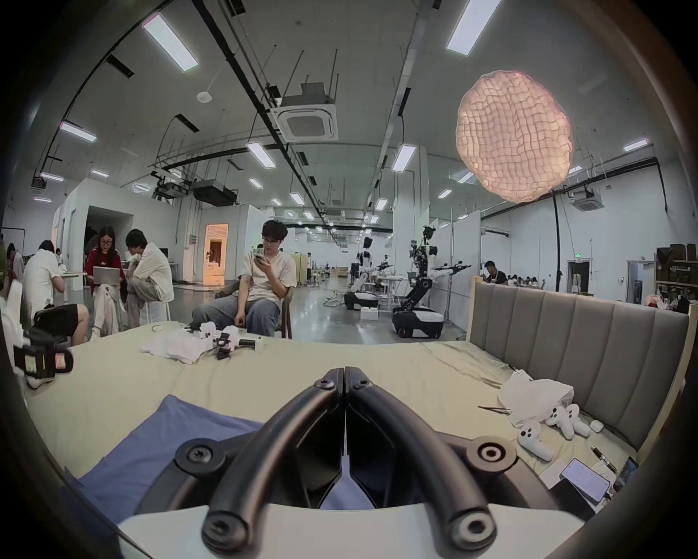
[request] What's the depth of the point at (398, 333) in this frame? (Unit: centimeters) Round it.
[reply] 267
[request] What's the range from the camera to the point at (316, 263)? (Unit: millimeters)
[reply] 7946
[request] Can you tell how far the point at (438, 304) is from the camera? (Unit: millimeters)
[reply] 3807
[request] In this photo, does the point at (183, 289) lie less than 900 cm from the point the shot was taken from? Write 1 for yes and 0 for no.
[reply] 1
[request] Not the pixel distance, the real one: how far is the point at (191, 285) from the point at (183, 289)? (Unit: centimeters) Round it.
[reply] 58
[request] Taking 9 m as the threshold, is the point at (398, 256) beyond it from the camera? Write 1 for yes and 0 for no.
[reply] 0
